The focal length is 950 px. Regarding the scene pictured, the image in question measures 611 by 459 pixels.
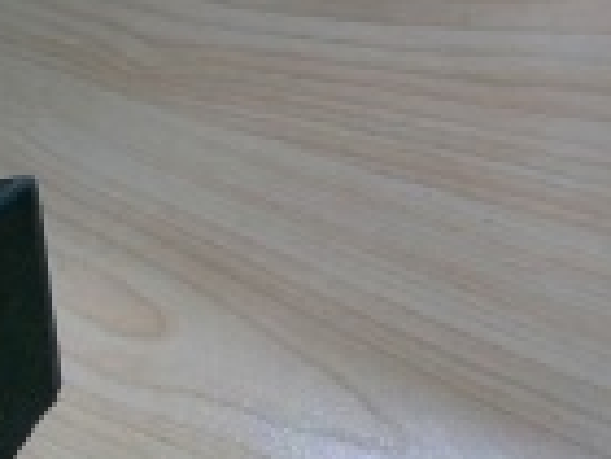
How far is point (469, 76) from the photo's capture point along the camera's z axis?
26.6 centimetres

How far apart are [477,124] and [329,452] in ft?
0.33

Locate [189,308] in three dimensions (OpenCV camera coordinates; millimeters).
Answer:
(-26, 18, 230)

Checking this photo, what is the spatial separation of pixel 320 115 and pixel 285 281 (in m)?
0.06

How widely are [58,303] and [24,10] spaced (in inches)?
5.63

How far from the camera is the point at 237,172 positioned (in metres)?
0.26

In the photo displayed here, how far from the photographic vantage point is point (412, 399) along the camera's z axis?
0.20 meters

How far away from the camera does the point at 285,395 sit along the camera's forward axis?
0.678 feet

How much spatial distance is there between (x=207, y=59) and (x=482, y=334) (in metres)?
0.14

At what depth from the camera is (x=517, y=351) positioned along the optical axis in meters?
0.20

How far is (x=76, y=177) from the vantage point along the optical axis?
0.889ft

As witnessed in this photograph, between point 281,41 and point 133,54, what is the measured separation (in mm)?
48

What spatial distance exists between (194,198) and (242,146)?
21 millimetres

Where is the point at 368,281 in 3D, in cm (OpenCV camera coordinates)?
(1.5, 1.2, 22.3)

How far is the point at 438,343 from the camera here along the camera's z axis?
20.7 cm

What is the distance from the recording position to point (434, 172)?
242 mm

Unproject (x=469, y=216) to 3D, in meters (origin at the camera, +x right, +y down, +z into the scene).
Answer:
(0.040, -0.003, 0.230)

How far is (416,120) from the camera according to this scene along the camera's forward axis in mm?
258
